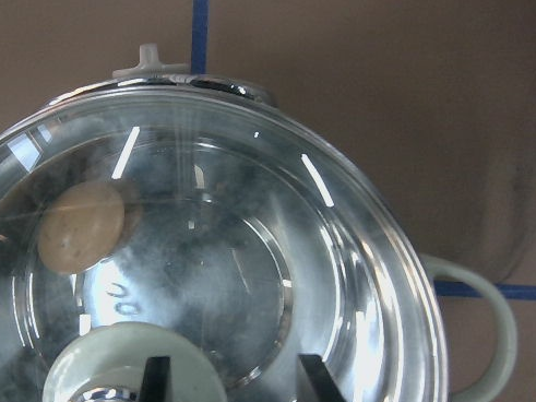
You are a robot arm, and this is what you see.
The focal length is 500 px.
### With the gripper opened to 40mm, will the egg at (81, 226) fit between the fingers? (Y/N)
N

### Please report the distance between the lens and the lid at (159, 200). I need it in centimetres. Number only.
29.4

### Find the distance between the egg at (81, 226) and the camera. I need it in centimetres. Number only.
27.4

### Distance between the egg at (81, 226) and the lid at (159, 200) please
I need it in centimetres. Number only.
4.8

